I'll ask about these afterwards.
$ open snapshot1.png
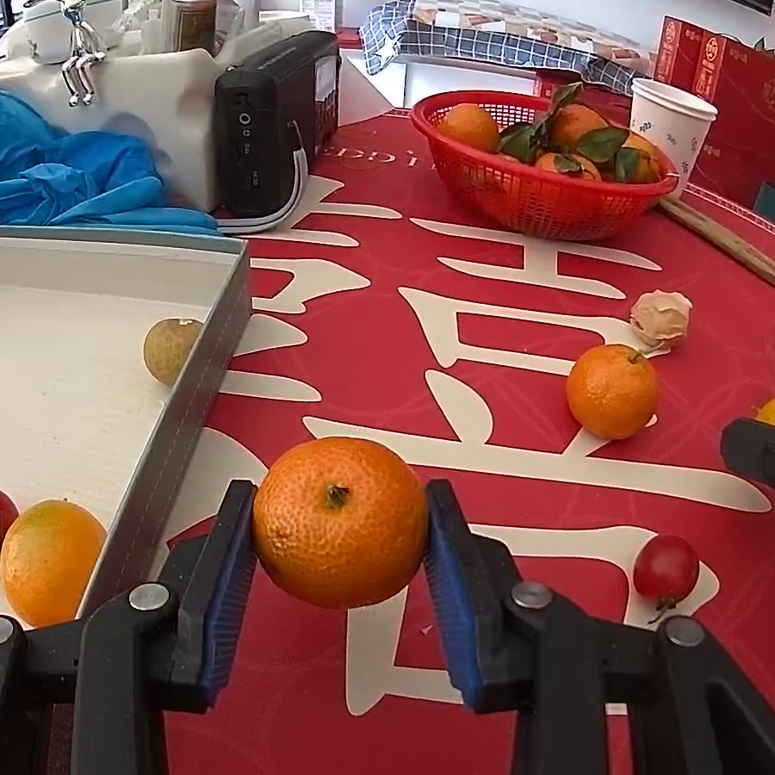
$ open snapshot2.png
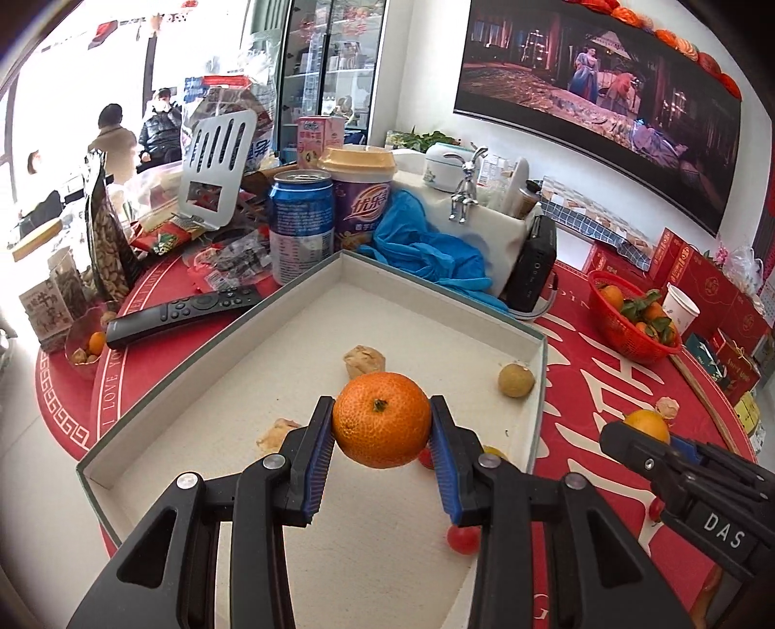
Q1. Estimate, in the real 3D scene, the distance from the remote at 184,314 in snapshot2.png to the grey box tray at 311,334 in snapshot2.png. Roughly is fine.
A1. About 116 mm apart.

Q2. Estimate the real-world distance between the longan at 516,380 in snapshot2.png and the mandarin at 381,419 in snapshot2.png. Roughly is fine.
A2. About 145 mm, straight-line.

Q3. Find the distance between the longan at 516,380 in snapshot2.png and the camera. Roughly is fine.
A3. Around 201 mm.

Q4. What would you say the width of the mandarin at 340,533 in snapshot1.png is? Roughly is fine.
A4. I'd say 36 mm.

